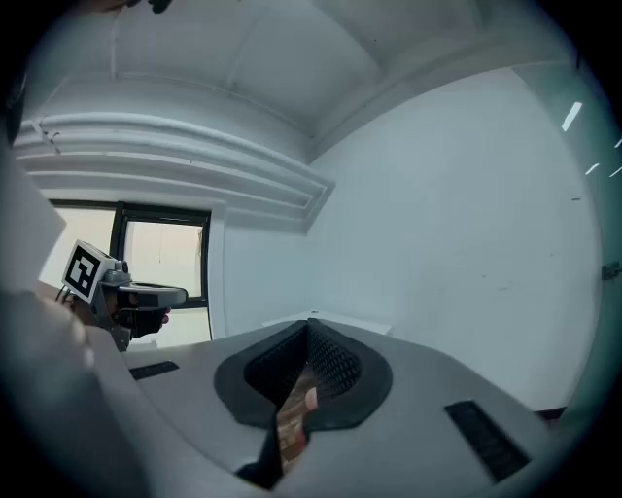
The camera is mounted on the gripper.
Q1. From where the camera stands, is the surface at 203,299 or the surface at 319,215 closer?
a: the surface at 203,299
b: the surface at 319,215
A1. a

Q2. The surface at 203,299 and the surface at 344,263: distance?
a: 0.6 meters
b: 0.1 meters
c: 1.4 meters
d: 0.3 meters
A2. c

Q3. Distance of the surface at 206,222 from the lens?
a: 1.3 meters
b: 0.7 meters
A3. a

